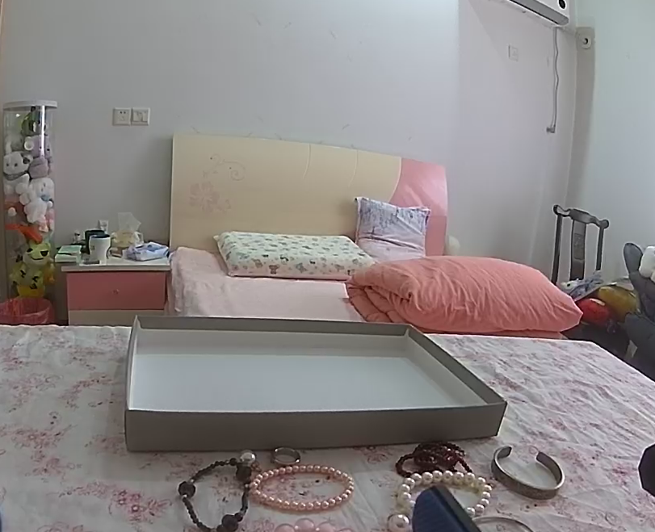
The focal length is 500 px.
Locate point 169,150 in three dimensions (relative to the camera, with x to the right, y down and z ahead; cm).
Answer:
(-73.6, -57.8, 228.4)

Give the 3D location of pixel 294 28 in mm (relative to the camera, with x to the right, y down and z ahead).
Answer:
(-106, -1234, 2370)

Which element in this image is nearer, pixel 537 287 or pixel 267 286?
pixel 537 287

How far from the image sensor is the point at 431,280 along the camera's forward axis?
1.50m

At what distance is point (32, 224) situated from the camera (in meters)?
1.92

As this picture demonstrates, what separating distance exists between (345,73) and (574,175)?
1796 mm

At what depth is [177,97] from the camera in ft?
7.36

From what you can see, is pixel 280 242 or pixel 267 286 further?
pixel 280 242

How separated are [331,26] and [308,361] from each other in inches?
92.73

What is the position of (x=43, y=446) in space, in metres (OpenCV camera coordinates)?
(-0.204, 0.127, 0.299)

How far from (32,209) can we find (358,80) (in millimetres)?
1748

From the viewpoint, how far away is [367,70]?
2553 millimetres

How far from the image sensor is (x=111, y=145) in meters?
2.17

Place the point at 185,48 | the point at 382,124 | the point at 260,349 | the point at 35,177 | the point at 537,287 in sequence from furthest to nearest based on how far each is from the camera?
the point at 382,124
the point at 185,48
the point at 35,177
the point at 537,287
the point at 260,349

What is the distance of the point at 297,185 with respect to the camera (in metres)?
2.46

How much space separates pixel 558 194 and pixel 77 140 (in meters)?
3.00

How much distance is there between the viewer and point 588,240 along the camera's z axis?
111.10 inches

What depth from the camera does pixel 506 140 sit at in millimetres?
2965

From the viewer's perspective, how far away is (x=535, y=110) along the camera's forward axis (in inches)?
118.43

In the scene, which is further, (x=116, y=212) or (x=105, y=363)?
(x=116, y=212)

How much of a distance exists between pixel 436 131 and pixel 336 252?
1087 mm

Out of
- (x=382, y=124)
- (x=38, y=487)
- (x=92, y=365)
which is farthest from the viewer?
(x=382, y=124)

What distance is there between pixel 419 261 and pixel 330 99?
120.8 centimetres
